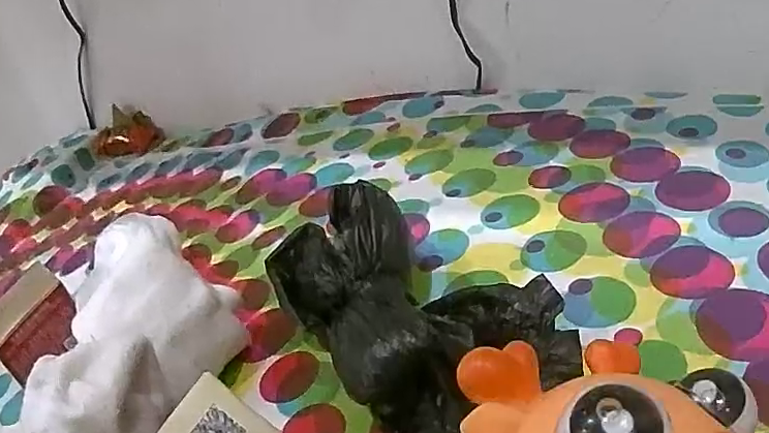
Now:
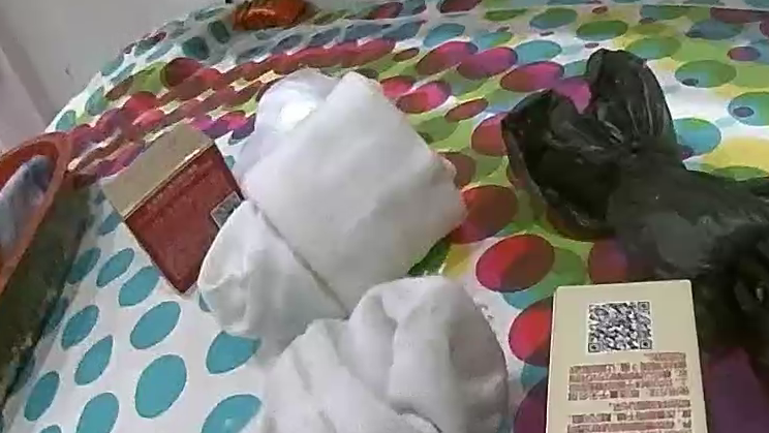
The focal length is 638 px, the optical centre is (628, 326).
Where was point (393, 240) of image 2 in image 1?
[187, 366]
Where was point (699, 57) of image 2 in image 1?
[467, 166]
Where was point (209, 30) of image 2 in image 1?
[75, 157]
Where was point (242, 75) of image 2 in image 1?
[100, 205]
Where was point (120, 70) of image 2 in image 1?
out of view
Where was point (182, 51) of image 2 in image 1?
[51, 179]
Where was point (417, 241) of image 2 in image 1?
[209, 364]
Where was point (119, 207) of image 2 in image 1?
out of view
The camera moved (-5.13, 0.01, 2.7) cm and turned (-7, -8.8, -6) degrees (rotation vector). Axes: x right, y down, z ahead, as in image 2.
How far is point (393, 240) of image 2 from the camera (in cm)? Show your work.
In image 1: (187, 366)
Lens distortion: too large to triangulate
Depth ≈ 16.5 cm
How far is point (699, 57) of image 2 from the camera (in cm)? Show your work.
In image 1: (467, 166)
Lens distortion: too large to triangulate
Depth ≈ 25.0 cm
